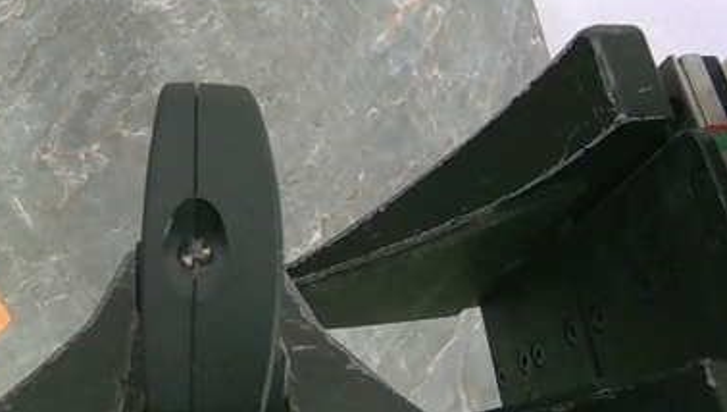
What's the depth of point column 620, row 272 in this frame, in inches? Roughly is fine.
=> 7
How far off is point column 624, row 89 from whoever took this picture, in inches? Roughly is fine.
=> 6
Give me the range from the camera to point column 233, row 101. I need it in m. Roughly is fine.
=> 0.08
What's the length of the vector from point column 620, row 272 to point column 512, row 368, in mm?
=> 49
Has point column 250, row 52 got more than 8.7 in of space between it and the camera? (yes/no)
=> yes
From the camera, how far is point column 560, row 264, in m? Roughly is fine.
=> 0.19
